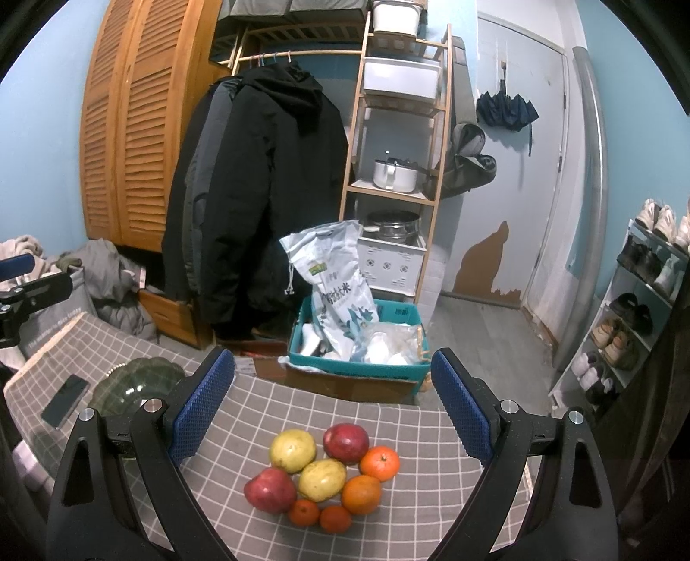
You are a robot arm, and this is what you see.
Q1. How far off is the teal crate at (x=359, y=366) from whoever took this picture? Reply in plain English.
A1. That's 0.598 m.

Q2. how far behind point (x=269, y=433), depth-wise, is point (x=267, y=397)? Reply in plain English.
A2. Just about 0.059 m.

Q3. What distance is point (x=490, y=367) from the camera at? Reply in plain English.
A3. Somewhere near 1.084 m.

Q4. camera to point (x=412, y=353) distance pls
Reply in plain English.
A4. Approximately 0.621 m.

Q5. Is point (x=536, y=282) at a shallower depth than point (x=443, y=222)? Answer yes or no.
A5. No.

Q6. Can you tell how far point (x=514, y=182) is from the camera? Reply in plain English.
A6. About 1.285 m.

